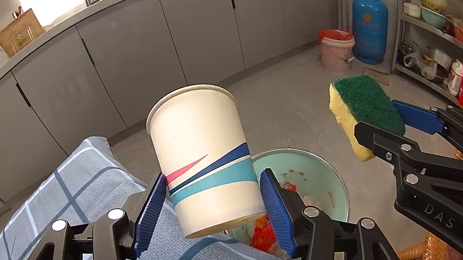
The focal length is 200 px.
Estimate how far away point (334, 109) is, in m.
0.147
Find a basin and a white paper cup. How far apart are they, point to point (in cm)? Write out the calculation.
Basin: pixel (316, 174), depth ≈ 35.1 cm
White paper cup: pixel (203, 154), depth ≈ 11.0 cm
Difference across the image ≈ 22.4 cm
Depth difference = 35.1 - 11.0 = 24.1 cm
Straight-line distance = sqrt(difference across the image^2 + depth difference^2) = sqrt(22.4^2 + 24.1^2) = 32.9 cm
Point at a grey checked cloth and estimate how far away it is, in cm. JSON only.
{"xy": [88, 203], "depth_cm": 25.2}
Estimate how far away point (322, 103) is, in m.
1.032
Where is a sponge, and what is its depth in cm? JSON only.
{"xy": [363, 112], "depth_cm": 12.3}
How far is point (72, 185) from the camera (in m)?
0.288
